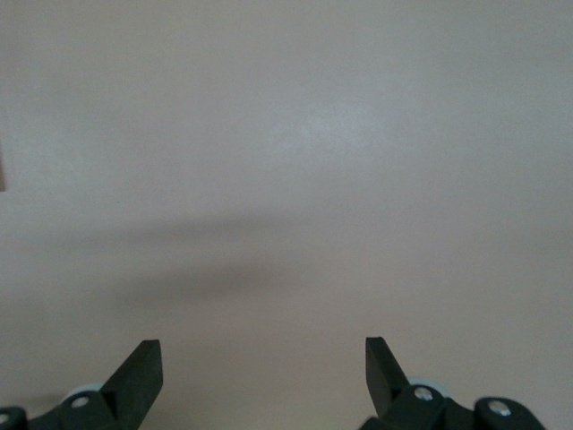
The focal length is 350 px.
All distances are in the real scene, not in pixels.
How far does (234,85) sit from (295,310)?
1.273 ft

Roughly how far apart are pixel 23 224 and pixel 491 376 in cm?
86.0

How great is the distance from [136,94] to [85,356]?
0.454m

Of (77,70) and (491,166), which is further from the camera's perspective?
(491,166)

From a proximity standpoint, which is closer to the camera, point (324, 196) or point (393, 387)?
point (393, 387)

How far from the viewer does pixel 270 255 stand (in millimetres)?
588

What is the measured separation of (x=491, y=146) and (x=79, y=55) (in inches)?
26.90

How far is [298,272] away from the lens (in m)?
0.594

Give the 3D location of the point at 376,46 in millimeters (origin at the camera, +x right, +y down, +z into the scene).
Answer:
(141, -273, 552)

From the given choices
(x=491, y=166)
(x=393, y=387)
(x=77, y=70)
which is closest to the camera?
(x=393, y=387)

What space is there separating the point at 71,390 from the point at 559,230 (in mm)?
900

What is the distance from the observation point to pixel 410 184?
0.582 metres

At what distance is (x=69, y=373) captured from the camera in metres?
0.600

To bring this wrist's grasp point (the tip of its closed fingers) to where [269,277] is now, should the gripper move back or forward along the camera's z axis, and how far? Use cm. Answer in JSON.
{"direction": "forward", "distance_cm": 42.9}

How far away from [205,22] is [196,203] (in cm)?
28.5

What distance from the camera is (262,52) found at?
0.547 metres

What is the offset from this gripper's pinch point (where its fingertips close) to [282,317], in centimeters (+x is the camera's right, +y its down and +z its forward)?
(0.0, 11.6, 43.9)

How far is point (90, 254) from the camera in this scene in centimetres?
57.6

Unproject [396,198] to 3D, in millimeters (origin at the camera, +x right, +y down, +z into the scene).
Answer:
(181, -30, 584)

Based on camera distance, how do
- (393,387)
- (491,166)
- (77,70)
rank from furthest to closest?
(491,166) → (77,70) → (393,387)

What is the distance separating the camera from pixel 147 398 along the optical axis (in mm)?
131

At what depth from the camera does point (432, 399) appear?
0.101 m

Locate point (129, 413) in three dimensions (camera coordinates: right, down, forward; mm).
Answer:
(-56, 69, 121)

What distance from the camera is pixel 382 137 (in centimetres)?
57.1

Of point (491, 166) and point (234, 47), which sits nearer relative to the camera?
point (234, 47)

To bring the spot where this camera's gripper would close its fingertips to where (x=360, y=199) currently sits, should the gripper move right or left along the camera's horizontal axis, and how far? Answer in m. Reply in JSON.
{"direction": "right", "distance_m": 0.131}

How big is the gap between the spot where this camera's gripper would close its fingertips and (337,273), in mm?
445
